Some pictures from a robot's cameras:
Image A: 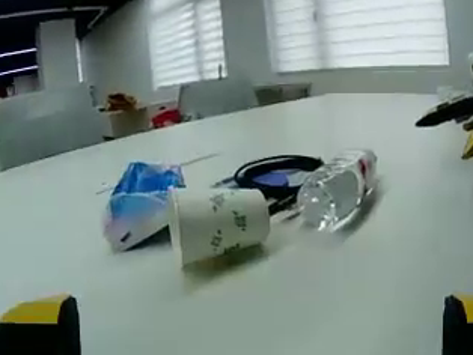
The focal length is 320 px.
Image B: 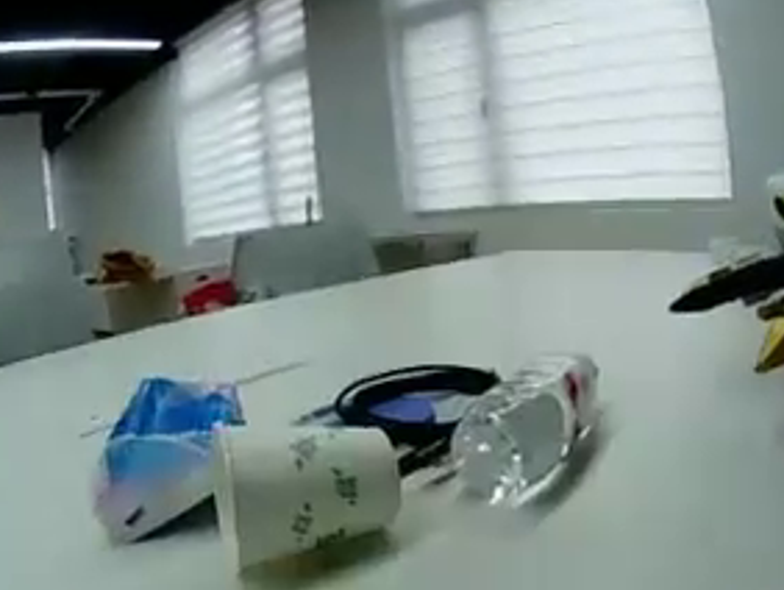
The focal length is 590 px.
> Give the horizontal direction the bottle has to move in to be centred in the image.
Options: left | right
left
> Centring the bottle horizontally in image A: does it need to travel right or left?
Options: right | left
left
